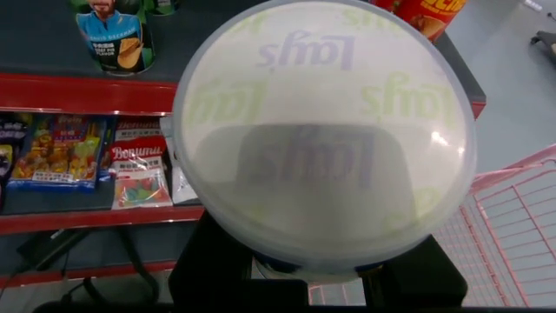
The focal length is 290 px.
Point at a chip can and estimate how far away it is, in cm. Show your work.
Location: (110, 20)
Edges: (85, 40), (147, 26)
Size in the image = √((147 - 85)² + (40 - 26)²) = 64 px
Real size ≈ 5.9 cm
Depth = focal length × real size / size in the image = 290 × 5.9 / 64 = 26.7 cm
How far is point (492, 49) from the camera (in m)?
2.204
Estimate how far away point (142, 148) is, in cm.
66.8
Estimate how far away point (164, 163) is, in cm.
67.8
